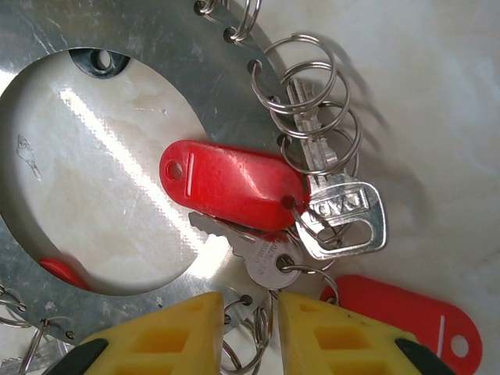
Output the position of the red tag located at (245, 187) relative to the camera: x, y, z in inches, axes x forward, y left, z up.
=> (3.4, 0.0, 0.0)
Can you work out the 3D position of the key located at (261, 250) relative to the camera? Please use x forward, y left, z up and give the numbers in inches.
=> (3.7, -0.1, -0.7)
